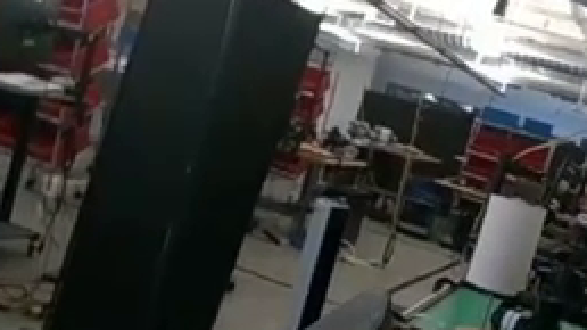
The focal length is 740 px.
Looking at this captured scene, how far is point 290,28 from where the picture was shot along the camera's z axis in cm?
324.0

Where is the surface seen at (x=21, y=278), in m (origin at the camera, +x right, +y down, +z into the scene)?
(-1.402, 0.610, 4.232)

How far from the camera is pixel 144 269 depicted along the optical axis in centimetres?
315.5

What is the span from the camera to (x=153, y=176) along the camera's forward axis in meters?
3.15

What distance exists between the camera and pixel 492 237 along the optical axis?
6.227ft

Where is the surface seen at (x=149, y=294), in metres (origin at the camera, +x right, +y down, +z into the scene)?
(-0.564, 0.529, 3.137)

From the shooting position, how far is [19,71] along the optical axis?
4.59m

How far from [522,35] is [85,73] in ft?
10.23

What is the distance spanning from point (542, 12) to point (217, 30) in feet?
10.98

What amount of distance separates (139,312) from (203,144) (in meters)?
0.74

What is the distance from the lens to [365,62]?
614.9 cm

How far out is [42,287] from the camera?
13.591 feet

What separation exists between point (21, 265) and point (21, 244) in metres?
0.35

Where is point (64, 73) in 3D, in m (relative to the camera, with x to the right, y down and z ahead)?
(-1.345, -0.546, 4.863)

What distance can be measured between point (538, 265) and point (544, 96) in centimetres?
381.9

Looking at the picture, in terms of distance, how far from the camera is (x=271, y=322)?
4.32 metres

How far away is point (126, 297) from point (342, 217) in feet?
3.26

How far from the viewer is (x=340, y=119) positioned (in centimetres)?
620.3
